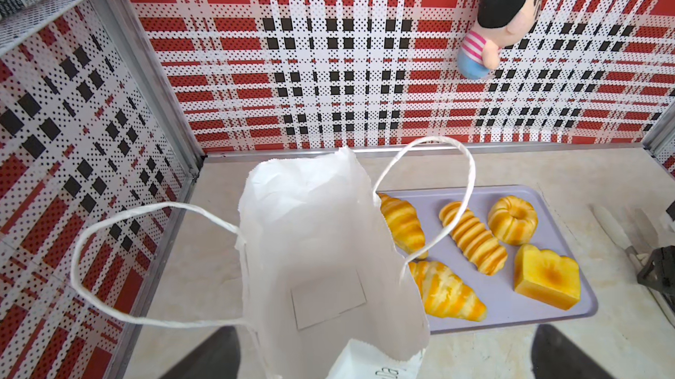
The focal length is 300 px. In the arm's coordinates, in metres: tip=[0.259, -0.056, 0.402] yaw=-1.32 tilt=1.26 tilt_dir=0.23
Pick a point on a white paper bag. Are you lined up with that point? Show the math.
White paper bag: pixel (335, 319)
Where the gripper would land if lowered vertically: below the picture
Offset right in the picture ≈ -0.046 m
Offset up in the picture ≈ 0.147 m
Picture right, in the arm's axes = (cos(yaw), sin(yaw)) = (cos(-1.32), sin(-1.32)) = (0.248, -0.969)
Picture up, in the arm's axes = (-sin(yaw), cos(yaw)) = (0.969, 0.248)
Move = offset right · picture right + offset up · picture up = -0.046 · (0.248, -0.969) + 0.147 · (0.969, 0.248) = (0.131, 0.081) m
Goal = tip + move = (0.259, -0.056) + (0.131, 0.081) = (0.390, 0.025) m
Distance to move = √(0.131² + 0.081²) = 0.154 m
Lined up (within 0.02 m)? 0.154 ≥ 0.02, so no
